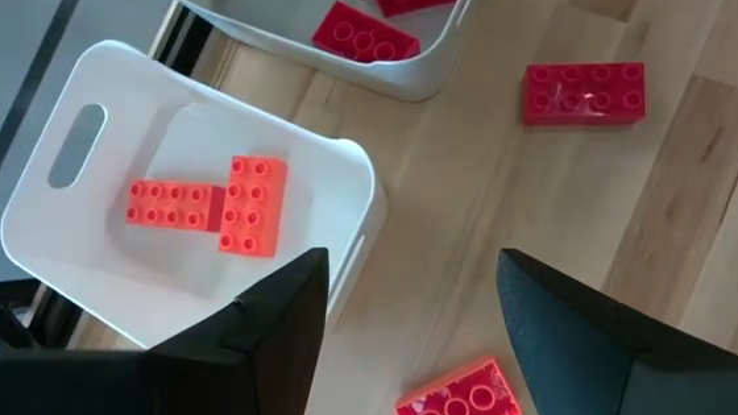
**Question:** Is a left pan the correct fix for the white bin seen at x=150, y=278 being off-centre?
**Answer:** yes

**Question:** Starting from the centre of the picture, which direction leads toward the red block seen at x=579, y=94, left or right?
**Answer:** right

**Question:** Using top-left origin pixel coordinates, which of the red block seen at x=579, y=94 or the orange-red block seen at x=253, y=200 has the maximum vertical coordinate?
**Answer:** the orange-red block

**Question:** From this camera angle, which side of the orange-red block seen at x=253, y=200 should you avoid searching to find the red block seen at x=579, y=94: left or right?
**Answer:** left

